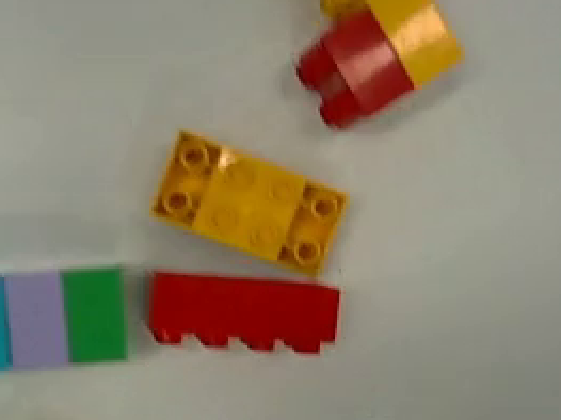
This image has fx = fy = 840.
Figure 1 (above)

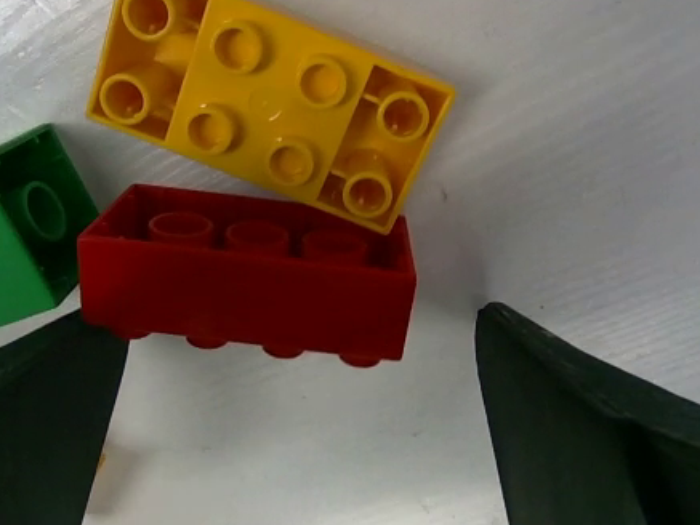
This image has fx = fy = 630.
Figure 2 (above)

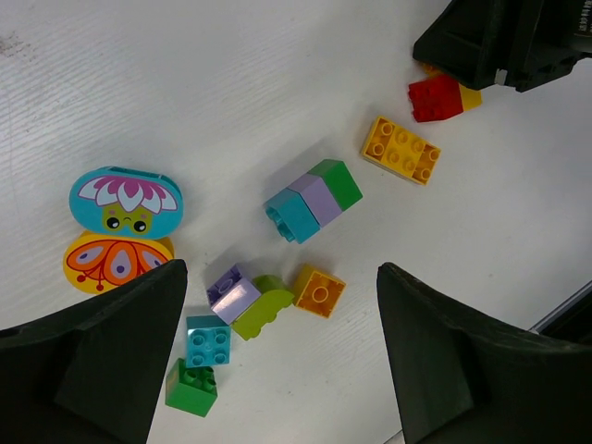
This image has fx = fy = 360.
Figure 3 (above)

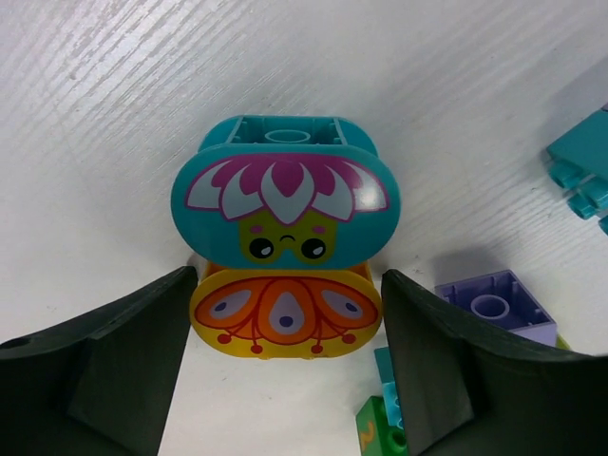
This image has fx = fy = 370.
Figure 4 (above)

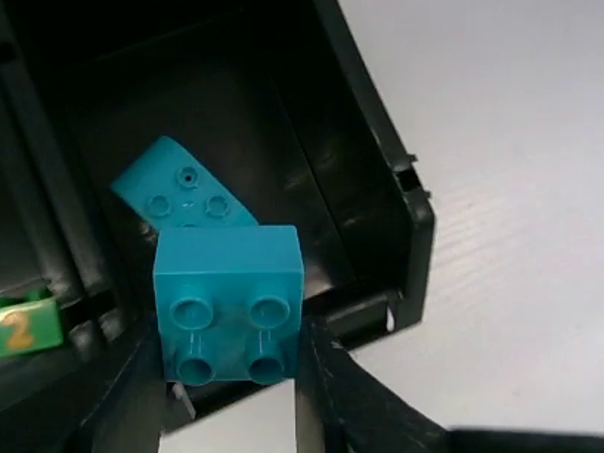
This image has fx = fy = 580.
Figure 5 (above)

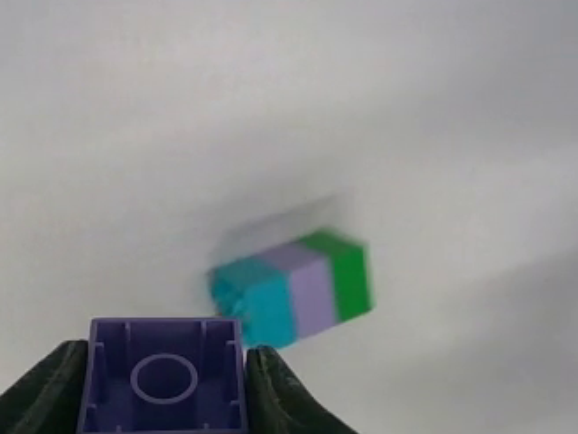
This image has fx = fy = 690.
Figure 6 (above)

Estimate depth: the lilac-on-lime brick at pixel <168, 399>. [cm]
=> 12.2 centimeters
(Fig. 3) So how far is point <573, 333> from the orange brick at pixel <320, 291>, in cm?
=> 32.6 centimeters
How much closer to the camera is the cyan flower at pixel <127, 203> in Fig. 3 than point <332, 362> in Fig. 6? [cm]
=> 12.1 centimeters
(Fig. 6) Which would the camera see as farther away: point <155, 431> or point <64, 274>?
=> Point <64, 274>
